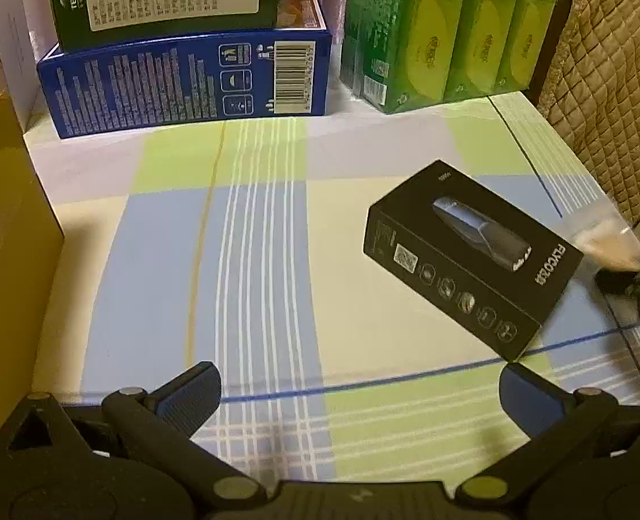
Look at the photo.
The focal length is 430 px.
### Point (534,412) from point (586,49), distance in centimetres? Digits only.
61.7

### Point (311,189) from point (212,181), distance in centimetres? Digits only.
8.1

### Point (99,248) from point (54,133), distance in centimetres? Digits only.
19.6

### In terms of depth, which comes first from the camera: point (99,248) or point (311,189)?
point (99,248)

